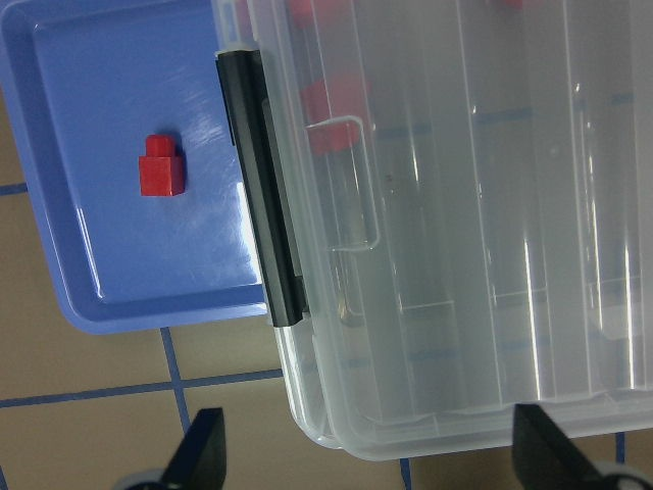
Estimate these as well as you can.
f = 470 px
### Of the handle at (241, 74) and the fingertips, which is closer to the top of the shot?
The handle at (241, 74)

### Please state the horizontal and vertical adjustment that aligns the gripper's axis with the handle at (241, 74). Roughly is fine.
7 cm to the left / 15 cm up

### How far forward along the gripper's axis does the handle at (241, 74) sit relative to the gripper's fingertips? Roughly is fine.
Around 14 cm

